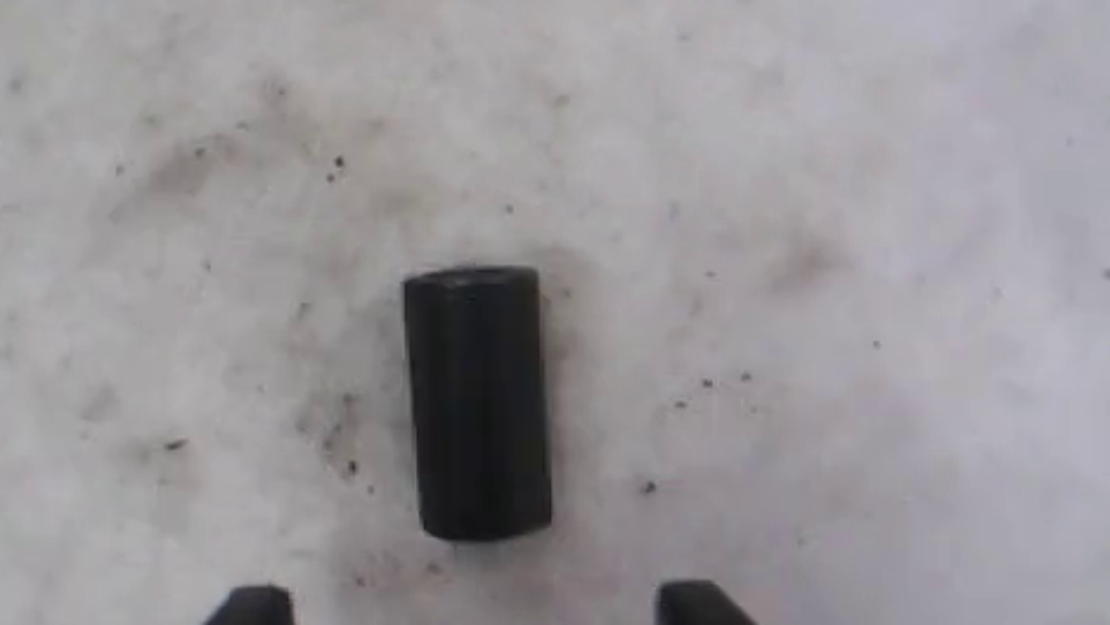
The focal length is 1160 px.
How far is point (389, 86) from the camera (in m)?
0.154
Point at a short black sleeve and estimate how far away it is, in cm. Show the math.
Pixel: (479, 406)
Edge pixels: (411, 408), (546, 399)
Apparent size = √((546 − 411)² + (408 − 399)²) = 135 px
True size ≈ 1.8 cm
Distance from the camera = focal length × true size / apparent size = 1160 × 1.8 / 135 = 15.5 cm
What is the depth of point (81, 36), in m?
0.149
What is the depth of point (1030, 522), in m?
0.172
